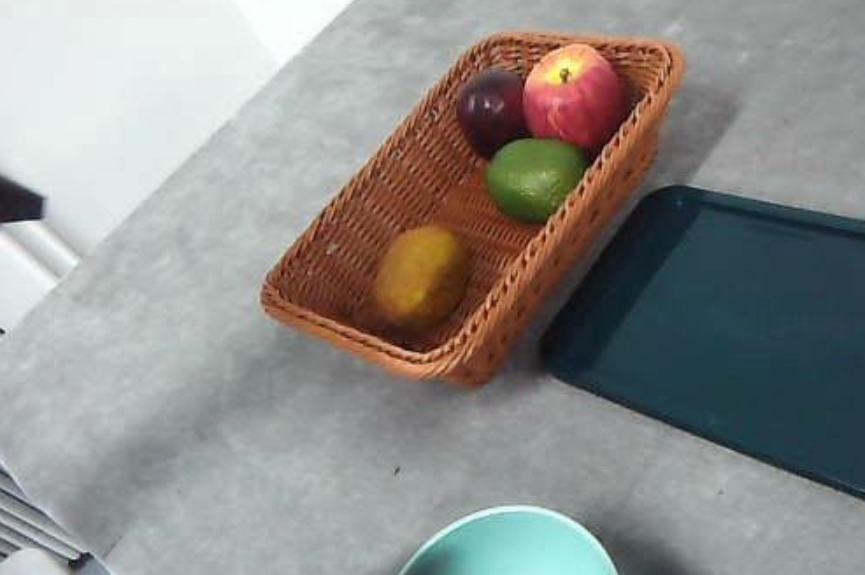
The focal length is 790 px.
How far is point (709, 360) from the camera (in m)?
0.45
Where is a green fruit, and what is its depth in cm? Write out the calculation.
Pixel: (532, 177)
Opposite edges: (502, 211), (559, 140)
Size in pixels = sqrt((559 - 502)^2 + (211 - 140)^2) = 91 px
Actual size ≈ 6.0 cm
Distance = focal length * actual size / size in pixels = 790 * 6.0 / 91 = 52.1 cm
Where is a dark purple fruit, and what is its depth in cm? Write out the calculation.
Pixel: (492, 106)
Opposite edges: (461, 127), (522, 93)
Size in pixels = sqrt((522 - 461)^2 + (127 - 93)^2) = 70 px
Actual size ≈ 5.3 cm
Distance = focal length * actual size / size in pixels = 790 * 5.3 / 70 = 59.8 cm
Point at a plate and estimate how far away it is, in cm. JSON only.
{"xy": [818, 346], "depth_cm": 42.8}
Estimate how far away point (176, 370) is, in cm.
61.9
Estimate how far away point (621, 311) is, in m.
0.49
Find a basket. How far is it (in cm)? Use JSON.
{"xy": [465, 188], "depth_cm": 60.7}
